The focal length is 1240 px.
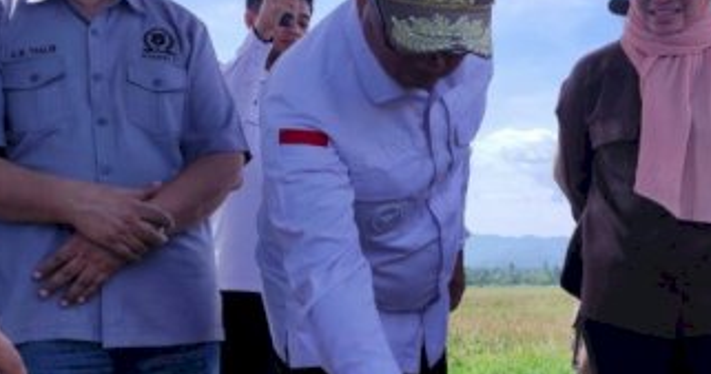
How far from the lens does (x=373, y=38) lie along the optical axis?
2.30m

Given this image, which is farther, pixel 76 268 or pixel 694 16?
pixel 694 16

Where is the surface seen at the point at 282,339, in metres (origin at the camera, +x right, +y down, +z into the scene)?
(-0.14, 0.30, 2.42)

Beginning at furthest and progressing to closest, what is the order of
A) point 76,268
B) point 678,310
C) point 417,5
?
point 678,310 → point 76,268 → point 417,5

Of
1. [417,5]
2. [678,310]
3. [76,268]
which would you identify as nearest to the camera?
[417,5]

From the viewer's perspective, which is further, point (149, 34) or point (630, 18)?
point (630, 18)

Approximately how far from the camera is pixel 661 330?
2.95m

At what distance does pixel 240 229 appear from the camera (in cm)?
391

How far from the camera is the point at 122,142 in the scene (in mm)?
2595

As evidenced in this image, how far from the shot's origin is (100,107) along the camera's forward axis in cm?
258

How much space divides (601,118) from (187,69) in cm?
107

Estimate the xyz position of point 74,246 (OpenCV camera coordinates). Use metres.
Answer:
(-0.56, 0.12, 2.47)

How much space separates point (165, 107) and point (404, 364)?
74 centimetres

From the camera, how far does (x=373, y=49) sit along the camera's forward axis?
2312 mm

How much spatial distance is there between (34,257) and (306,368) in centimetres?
60

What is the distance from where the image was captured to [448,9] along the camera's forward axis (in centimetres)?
208

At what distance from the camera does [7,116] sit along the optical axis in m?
2.56

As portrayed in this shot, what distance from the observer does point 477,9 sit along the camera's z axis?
82.7 inches

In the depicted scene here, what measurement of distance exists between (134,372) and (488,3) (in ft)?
3.48

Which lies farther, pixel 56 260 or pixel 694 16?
pixel 694 16

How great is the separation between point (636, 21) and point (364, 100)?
1165 millimetres

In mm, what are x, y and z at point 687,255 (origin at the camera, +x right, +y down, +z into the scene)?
(798, 164, 2939)

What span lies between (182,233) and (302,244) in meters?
0.52
